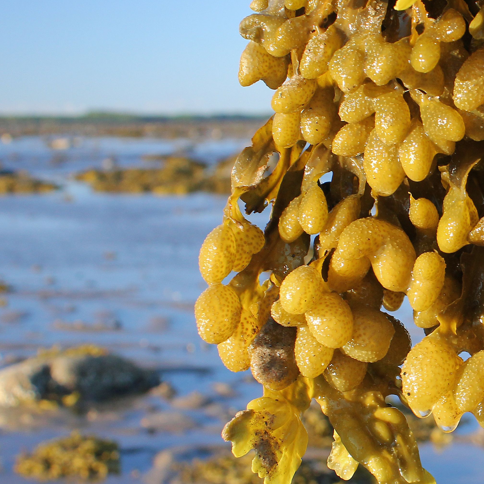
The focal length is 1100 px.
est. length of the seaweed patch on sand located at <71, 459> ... 30 cm.
